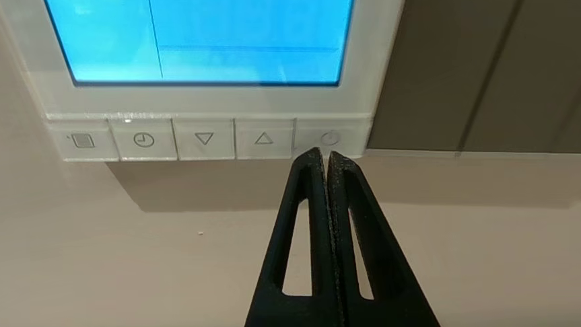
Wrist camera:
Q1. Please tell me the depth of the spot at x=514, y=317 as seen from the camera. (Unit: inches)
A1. 10.4 inches

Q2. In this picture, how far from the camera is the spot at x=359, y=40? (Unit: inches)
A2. 4.0 inches

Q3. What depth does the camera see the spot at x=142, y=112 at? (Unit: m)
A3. 0.111 metres

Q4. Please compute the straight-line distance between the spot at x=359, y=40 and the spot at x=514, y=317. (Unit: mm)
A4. 237 millimetres

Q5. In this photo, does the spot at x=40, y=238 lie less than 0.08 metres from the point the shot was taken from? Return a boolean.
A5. False

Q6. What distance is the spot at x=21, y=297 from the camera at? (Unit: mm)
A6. 204 millimetres

